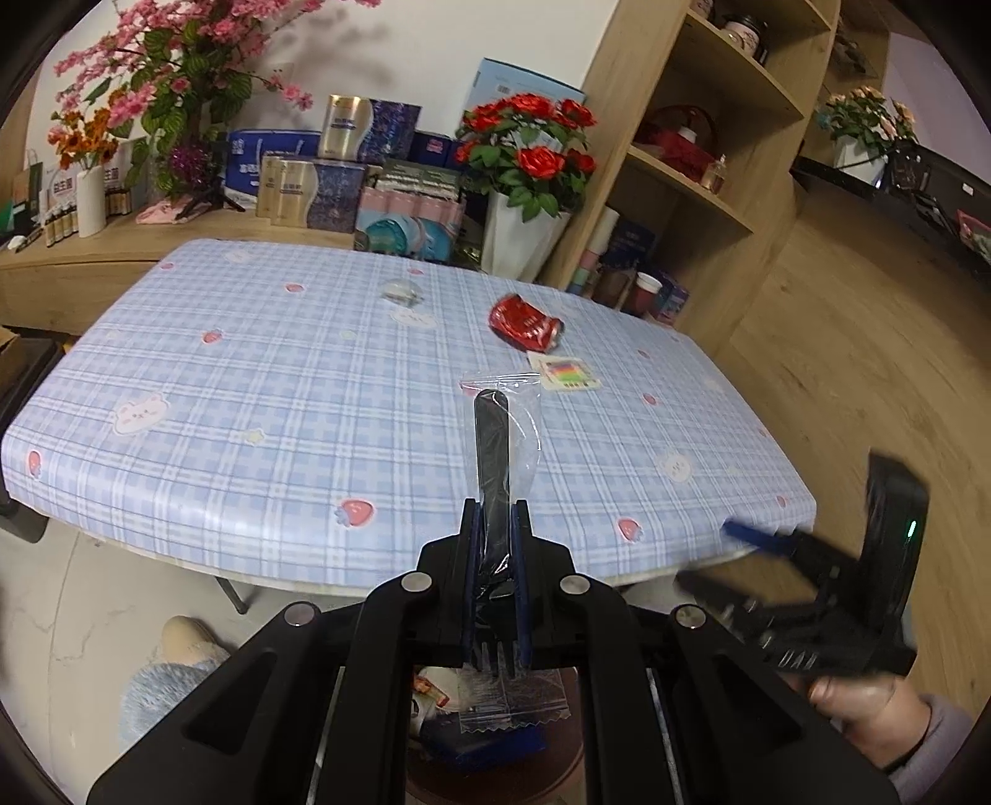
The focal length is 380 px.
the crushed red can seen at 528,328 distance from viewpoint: 0.516 metres.
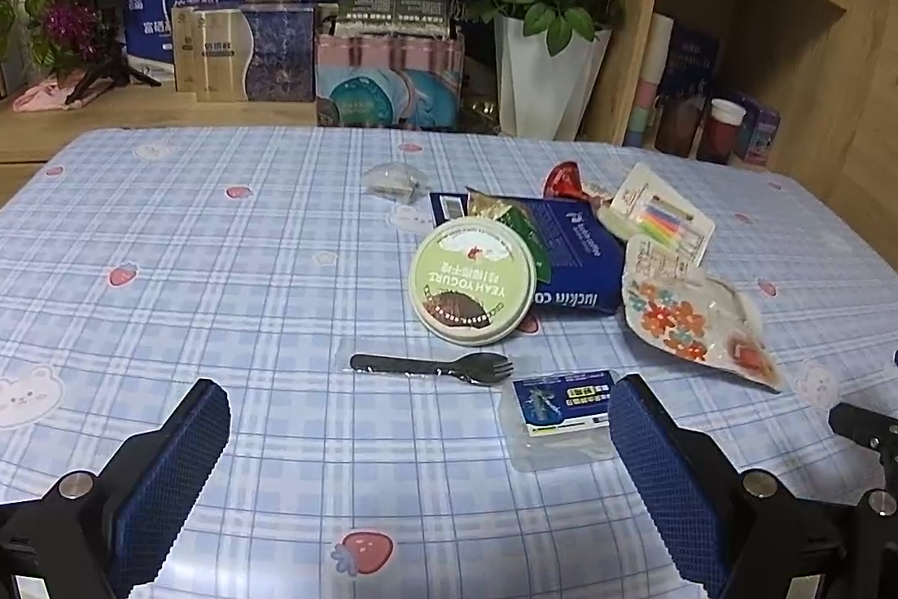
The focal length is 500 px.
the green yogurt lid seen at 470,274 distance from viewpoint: 0.334 metres.
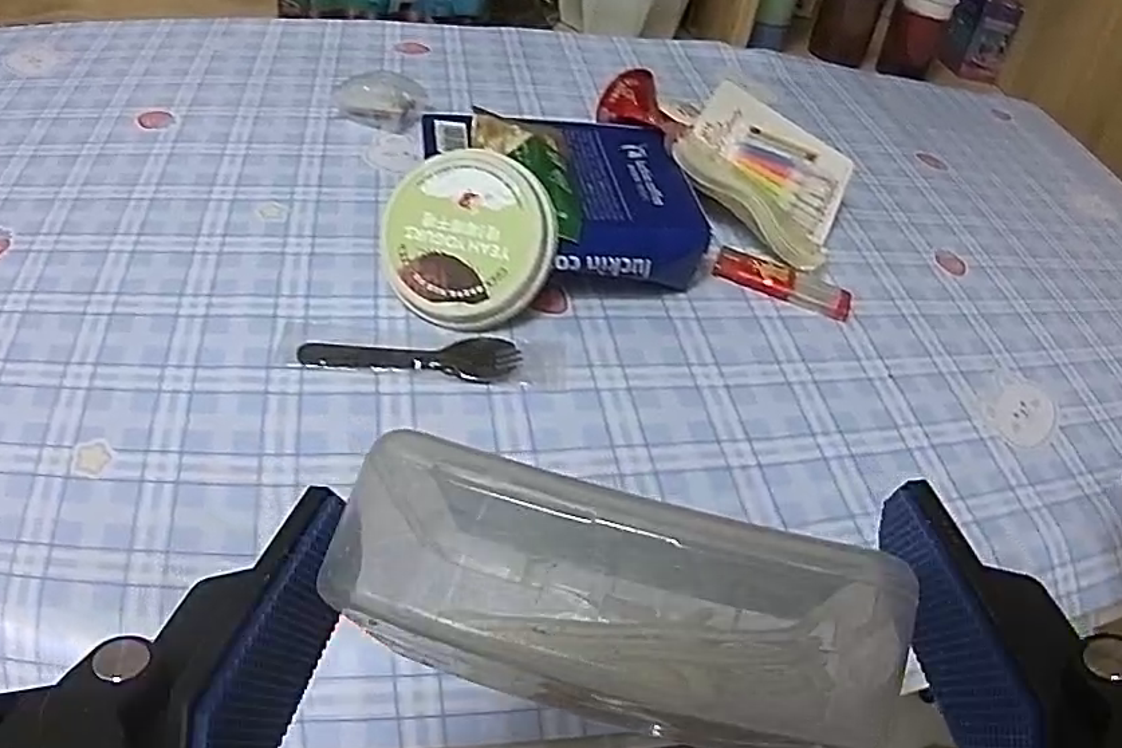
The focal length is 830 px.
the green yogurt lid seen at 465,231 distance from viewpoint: 0.389 metres.
